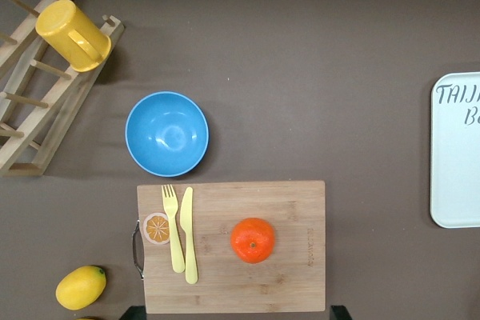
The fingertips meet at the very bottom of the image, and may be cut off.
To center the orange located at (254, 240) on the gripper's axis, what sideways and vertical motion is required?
Right by 0.1 in, then down by 1.5 in.
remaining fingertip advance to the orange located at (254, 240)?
Around 12.7 in.
